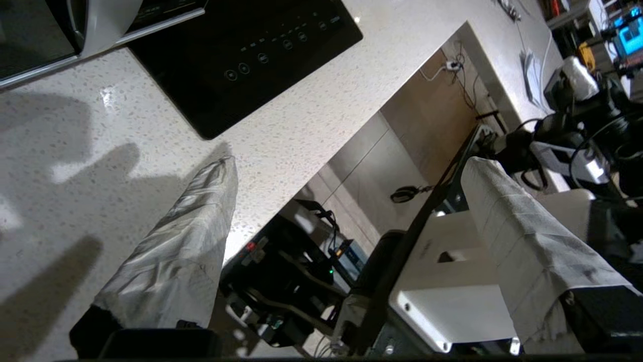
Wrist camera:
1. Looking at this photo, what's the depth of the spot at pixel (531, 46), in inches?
Estimated at 36.8 in.
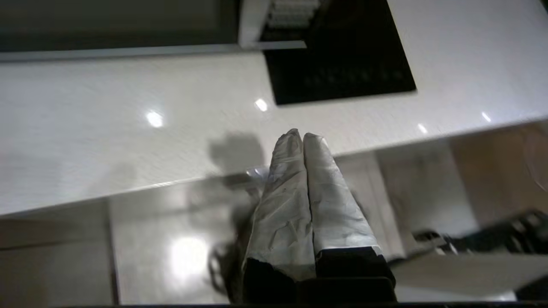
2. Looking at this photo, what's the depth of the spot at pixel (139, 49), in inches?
Estimated at 16.2 in.
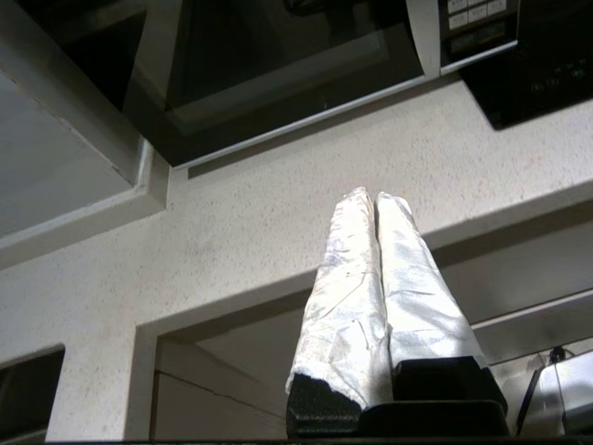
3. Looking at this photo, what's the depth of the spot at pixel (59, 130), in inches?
Estimated at 19.3 in.
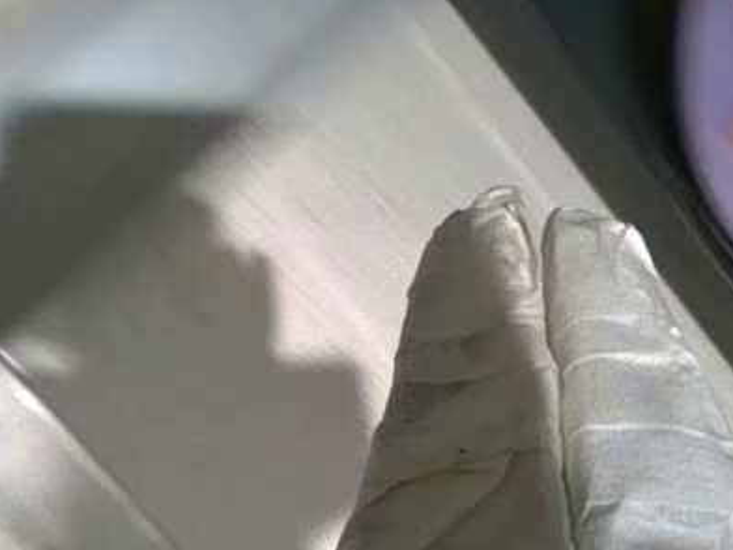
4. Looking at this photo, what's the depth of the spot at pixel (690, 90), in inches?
Estimated at 18.7 in.
